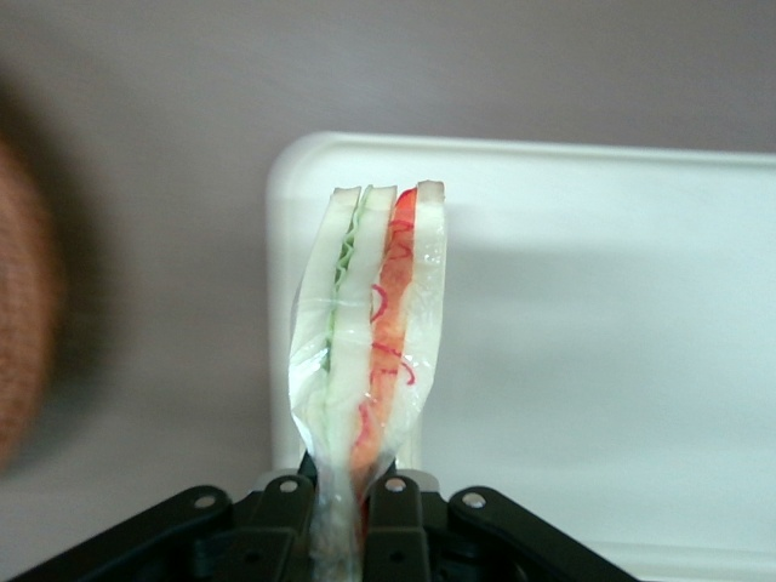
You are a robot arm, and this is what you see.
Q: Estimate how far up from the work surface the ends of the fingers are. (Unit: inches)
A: 4.6 inches
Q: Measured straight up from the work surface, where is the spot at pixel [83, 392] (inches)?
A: 0.0 inches
